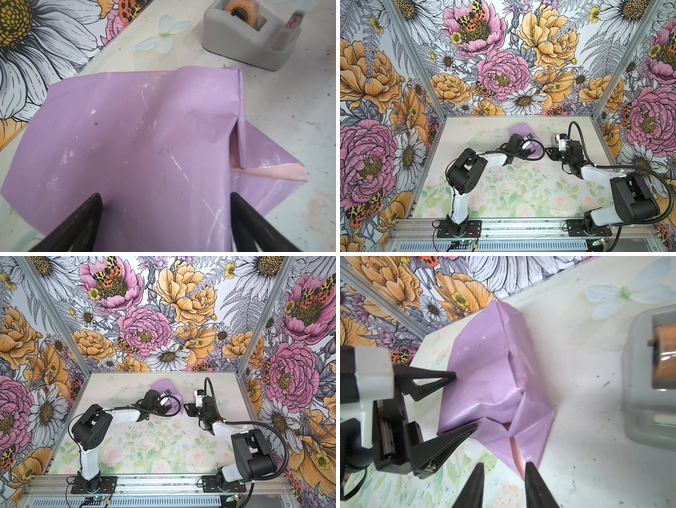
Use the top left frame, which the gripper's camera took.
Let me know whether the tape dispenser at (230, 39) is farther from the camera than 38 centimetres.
no

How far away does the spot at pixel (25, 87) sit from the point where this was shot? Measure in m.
0.285

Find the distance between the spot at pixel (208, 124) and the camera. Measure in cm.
9.0

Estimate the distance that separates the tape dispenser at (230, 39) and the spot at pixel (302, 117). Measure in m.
0.123

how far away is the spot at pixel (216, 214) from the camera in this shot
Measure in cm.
6.9

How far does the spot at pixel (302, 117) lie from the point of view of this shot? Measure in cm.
15.6

